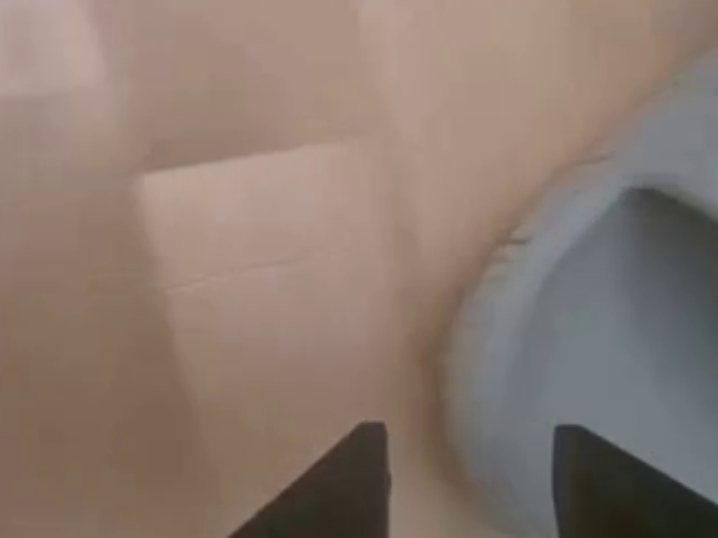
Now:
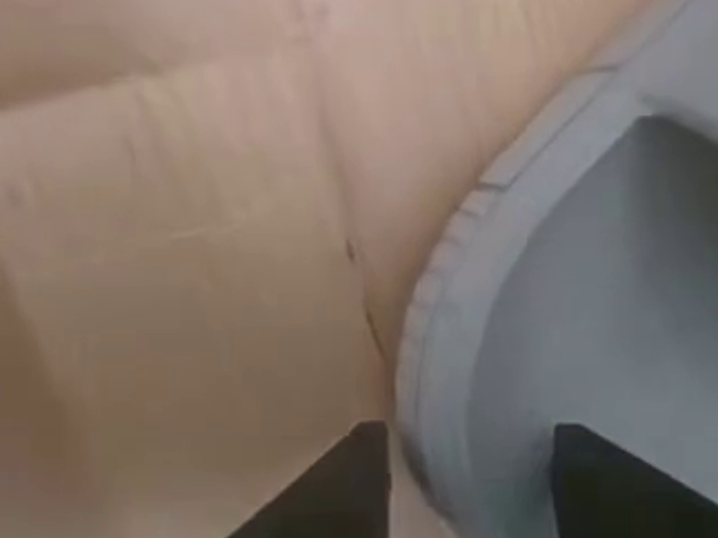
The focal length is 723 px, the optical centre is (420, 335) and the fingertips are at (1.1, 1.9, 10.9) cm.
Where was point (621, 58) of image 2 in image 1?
[609, 151]
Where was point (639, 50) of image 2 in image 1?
[622, 145]
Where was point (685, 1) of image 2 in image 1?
[657, 117]
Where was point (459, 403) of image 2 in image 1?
[489, 408]
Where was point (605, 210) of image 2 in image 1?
[600, 263]
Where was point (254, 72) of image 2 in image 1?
[348, 153]
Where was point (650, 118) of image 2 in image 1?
[636, 189]
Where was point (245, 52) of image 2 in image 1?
[346, 138]
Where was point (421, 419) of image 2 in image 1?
[464, 418]
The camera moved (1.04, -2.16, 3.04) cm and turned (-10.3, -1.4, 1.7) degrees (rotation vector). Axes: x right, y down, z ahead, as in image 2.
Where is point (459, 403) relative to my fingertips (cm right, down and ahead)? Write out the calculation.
In image 1: (489, 408)
Lens distortion: small
With the camera's turn undone = (489, 408) rotated by (10.3, 1.4, -1.7) degrees = (507, 275)
Parallax in y = 275 - 403 = -128 px
Pixels from centre = 275 - 335 = -60 px
Depth = (focal length · move down - pixels from centre · move ahead) / parallax = (723 · (-2.16) - (-60) · 3.04) / (-128) = (-1561.68 - (-182.4)) / (-128) = -1379.28 / (-128) = 10.8 cm
Right of the camera = (x - centre x) · depth / focal length = (459 - 420) · 10.8 / 723 = 0.6 cm
Down from the camera = (y - centre y) · depth / focal length = (403 - 335) · 10.8 / 723 = 1.0 cm
From the fingertips = (right, down, depth) - fingertips = (0.6, 1.0, 10.8) - (1.1, 1.9, 10.9) = (-0.5, -0.9, -0.1) cm
Would closing now pinch that exact spot? yes
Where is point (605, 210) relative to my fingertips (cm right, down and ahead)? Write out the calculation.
In image 1: (600, 263)
Lens distortion: small
With the camera's turn undone = (600, 263) rotated by (10.3, 1.4, -1.7) degrees = (621, 121)
Parallax in y = 121 - 210 = -89 px
Pixels from centre = 121 - 335 = -214 px
Depth = (focal length · move down - pixels from centre · move ahead) / parallax = (723 · (-2.16) - (-214) · 3.04) / (-89) = (-1561.68 - (-650.56)) / (-89) = -911.12 / (-89) = 10.2 cm
Right of the camera = (x - centre x) · depth / focal length = (605 - 420) · 10.2 / 723 = 2.6 cm
Down from the camera = (y - centre y) · depth / focal length = (210 - 335) · 10.2 / 723 = -1.8 cm
From the fingertips = (right, down, depth) - fingertips = (2.6, -1.8, 10.2) - (1.1, 1.9, 10.9) = (1.5, -3.7, -0.7) cm
Would closing now pinch that exact spot? no
